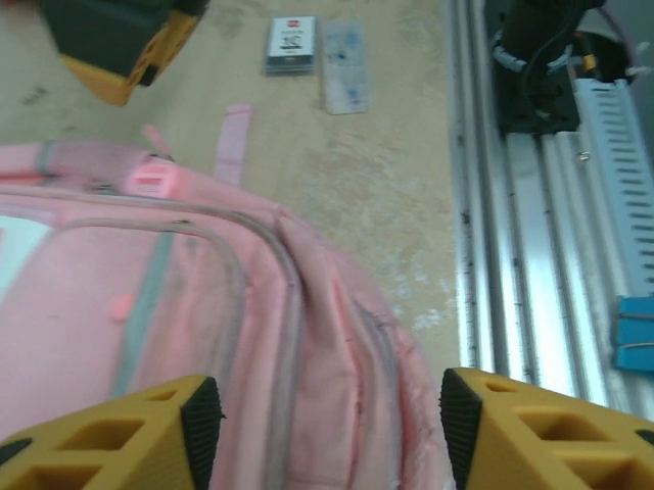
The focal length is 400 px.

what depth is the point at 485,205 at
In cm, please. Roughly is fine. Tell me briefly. Estimated at 33 cm.
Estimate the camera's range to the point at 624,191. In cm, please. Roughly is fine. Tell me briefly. 32 cm or so.
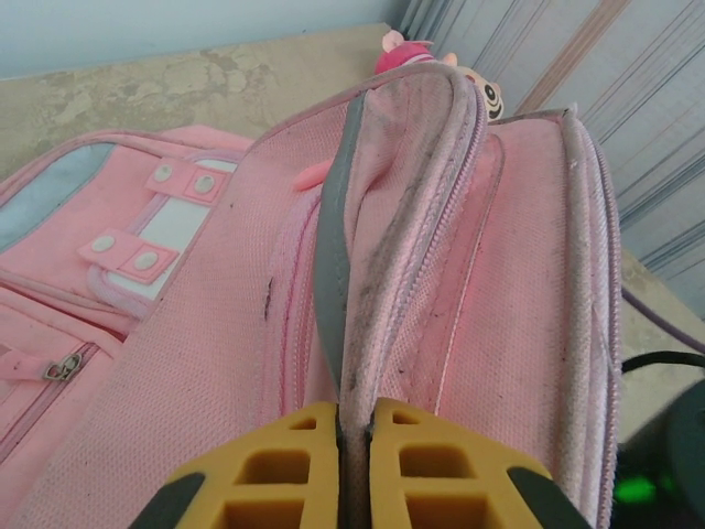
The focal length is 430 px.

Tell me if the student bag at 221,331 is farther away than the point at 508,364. yes
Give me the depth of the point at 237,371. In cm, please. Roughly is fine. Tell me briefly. It's roughly 18 cm from the lens.
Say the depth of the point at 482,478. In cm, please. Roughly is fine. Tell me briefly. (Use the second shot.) 6 cm or so.
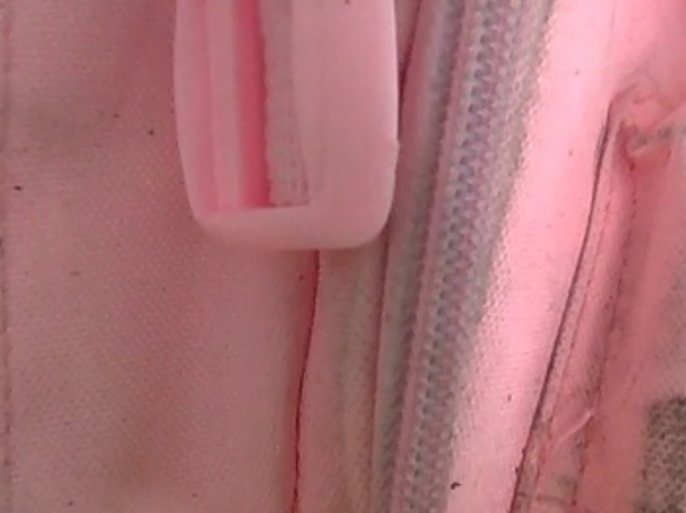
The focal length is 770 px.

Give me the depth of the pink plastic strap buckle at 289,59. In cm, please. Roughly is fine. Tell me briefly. Approximately 8 cm.
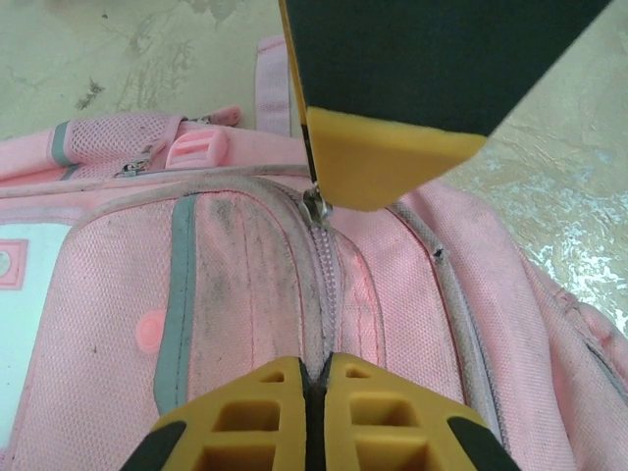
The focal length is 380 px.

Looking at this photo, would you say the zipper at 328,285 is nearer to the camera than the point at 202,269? yes
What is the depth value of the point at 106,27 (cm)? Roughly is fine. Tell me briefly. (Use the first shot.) 20 cm from the camera.
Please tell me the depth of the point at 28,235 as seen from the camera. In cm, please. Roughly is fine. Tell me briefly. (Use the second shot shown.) Around 29 cm.
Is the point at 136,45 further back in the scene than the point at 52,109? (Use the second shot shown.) yes
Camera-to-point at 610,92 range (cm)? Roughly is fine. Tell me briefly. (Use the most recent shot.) It's 24 cm away.
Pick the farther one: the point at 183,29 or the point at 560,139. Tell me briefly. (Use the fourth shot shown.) That's the point at 183,29.
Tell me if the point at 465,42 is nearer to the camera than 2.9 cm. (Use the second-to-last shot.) no
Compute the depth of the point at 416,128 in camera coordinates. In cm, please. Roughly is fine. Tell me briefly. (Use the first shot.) Roughly 37 cm from the viewpoint.
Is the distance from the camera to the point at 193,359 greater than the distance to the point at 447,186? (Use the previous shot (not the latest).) yes
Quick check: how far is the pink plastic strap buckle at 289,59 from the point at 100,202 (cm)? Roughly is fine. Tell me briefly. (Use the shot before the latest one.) Close to 4 cm.
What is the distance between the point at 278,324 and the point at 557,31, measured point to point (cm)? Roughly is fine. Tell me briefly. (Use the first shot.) Just about 34 cm.
